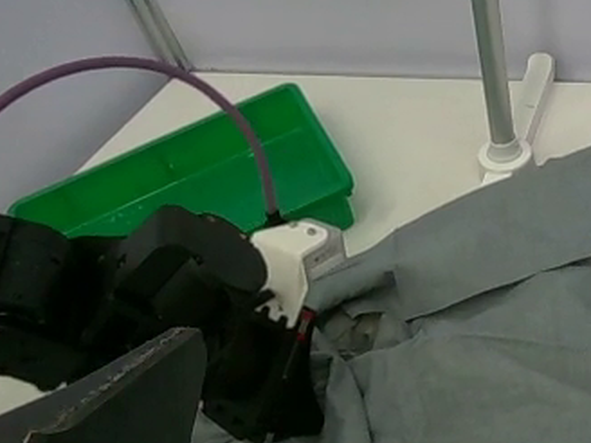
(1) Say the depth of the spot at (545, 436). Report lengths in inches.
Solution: 17.6 inches.
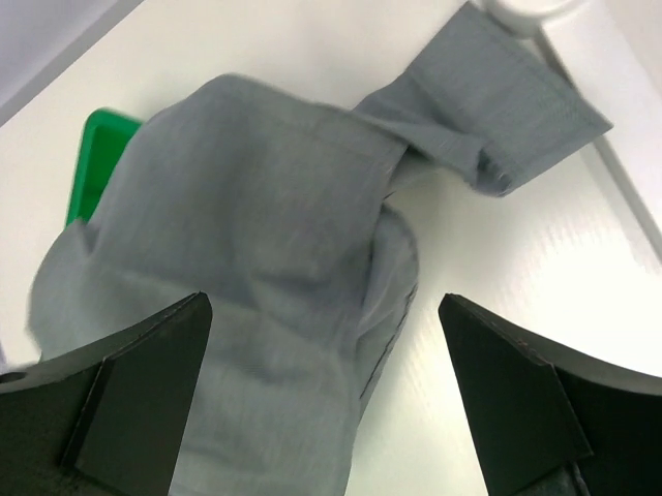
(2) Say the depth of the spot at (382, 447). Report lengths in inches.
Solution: 11.5 inches.
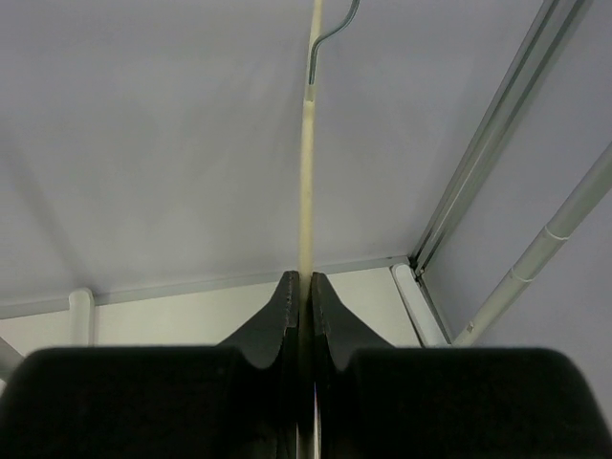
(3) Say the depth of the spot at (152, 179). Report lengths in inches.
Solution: 17.7 inches.
